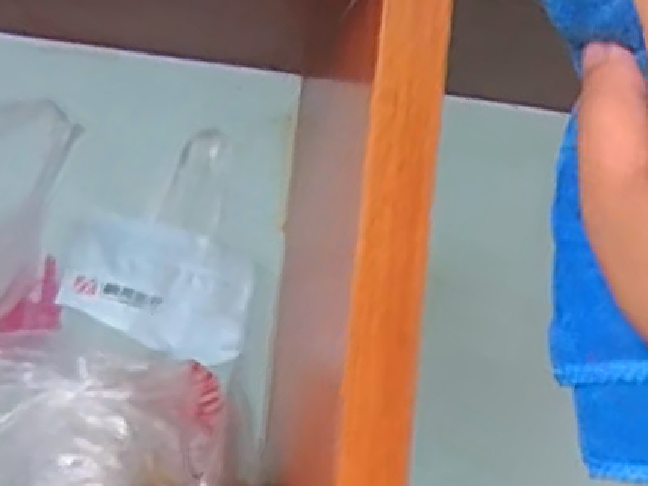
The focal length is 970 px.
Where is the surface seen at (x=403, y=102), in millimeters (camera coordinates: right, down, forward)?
(24, -42, 287)

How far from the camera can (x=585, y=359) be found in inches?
10.32

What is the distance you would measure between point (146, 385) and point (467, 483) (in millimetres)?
230

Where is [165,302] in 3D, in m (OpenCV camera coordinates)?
(-0.070, 0.026, 0.448)

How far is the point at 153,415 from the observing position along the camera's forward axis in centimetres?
37.3

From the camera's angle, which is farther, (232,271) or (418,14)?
(232,271)

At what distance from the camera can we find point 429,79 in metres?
0.29

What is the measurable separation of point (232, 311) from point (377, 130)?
0.638 ft

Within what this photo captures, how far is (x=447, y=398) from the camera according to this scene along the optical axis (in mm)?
535

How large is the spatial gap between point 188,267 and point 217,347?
3.9cm

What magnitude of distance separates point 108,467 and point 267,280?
0.15 m

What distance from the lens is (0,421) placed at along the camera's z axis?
383 mm

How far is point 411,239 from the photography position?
29.0 centimetres

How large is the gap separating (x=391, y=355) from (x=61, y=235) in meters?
0.23

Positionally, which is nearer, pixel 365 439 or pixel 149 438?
pixel 365 439

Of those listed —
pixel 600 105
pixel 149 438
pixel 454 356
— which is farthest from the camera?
pixel 454 356

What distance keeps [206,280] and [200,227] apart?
0.03 metres

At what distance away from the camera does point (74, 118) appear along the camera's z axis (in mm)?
459

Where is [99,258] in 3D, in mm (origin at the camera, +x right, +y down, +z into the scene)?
(-100, 7, 451)

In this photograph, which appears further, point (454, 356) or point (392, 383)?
point (454, 356)

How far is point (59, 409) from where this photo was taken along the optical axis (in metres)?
0.37

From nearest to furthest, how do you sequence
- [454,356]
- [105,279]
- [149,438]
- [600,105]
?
[600,105] → [149,438] → [105,279] → [454,356]

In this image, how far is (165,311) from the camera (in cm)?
44.6
